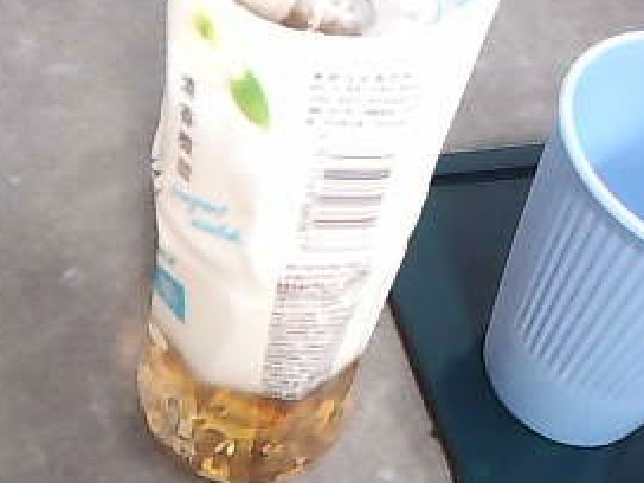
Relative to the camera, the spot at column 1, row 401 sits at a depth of 314 mm.
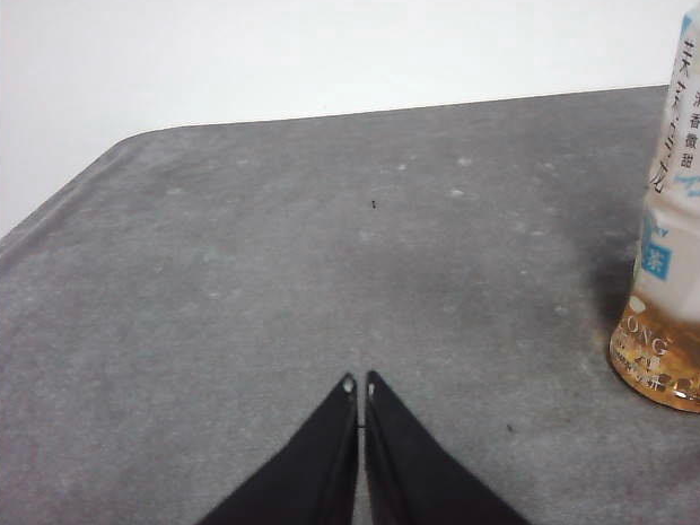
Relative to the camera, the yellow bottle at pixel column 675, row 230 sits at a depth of 203 mm.
